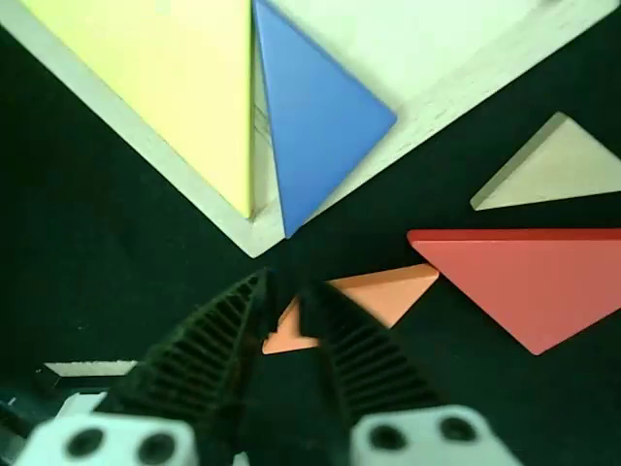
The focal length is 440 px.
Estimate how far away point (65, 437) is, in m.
0.07
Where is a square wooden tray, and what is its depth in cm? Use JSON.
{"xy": [465, 83], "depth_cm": 12.3}
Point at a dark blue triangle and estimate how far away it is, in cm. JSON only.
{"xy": [310, 116], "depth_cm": 12.5}
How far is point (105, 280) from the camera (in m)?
0.17
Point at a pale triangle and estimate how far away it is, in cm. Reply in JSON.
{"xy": [559, 165], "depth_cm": 12.9}
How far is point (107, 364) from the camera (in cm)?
18.9
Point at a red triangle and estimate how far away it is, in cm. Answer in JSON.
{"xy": [530, 277], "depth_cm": 14.7}
